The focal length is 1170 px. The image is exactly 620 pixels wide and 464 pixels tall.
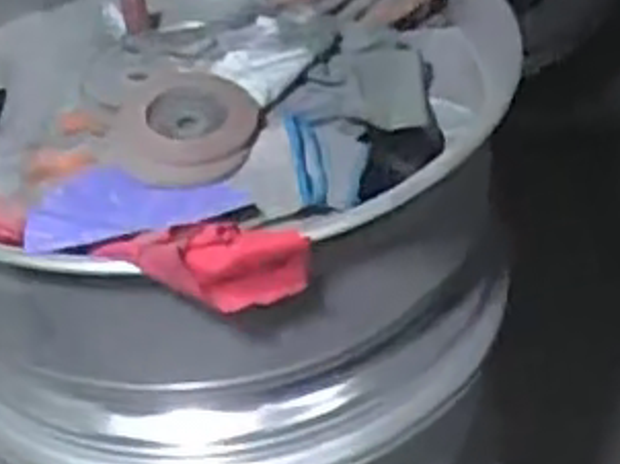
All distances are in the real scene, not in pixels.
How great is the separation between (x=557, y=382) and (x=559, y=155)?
307 mm

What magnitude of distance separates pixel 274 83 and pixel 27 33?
0.910ft

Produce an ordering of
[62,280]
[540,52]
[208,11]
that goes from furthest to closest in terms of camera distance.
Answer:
[540,52], [208,11], [62,280]

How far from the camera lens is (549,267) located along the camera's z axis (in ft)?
5.270

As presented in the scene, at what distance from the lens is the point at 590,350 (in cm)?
162.8

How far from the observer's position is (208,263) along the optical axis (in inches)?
27.21

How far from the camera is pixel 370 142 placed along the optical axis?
2.707ft

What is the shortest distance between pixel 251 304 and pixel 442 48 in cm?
28.2

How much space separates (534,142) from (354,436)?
825mm

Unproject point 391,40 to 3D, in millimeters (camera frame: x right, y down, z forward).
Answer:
(59, -139, 867)

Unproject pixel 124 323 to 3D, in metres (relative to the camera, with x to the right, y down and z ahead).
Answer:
(-0.120, 0.059, 0.745)

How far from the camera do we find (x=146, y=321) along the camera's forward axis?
73.9cm

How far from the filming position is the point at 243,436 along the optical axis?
0.818 m

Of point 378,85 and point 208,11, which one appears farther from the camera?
point 208,11

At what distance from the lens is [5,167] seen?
82.0 centimetres

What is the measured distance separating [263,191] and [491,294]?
246 mm

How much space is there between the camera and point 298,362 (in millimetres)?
797

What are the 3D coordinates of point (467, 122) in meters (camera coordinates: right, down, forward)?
(0.113, -0.078, 0.853)

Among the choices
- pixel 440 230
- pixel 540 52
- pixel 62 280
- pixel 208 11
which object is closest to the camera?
pixel 62 280

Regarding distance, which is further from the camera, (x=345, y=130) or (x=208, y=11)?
(x=208, y=11)

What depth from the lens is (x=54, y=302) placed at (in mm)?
756

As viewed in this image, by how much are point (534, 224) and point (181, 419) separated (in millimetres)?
884

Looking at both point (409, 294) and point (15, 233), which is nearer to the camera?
point (15, 233)
